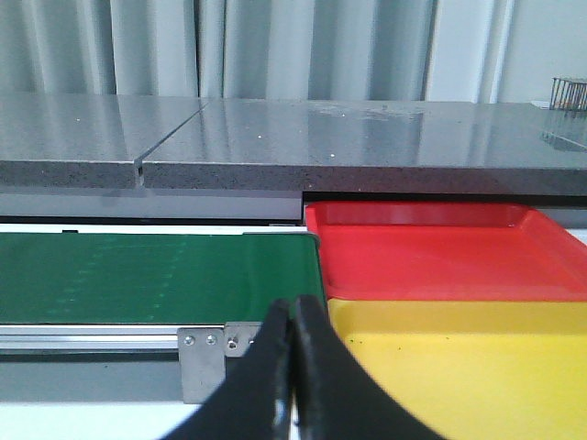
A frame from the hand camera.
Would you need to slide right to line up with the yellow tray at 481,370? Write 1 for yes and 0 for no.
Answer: 1
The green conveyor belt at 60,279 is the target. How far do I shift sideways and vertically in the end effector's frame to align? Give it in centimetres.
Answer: You'd move 19.6 cm to the left and 11.6 cm down.
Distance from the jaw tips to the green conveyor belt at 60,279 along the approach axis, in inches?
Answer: Around 9.2 in to go.
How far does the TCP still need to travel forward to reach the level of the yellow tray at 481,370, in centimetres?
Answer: The yellow tray at 481,370: 21.1 cm.
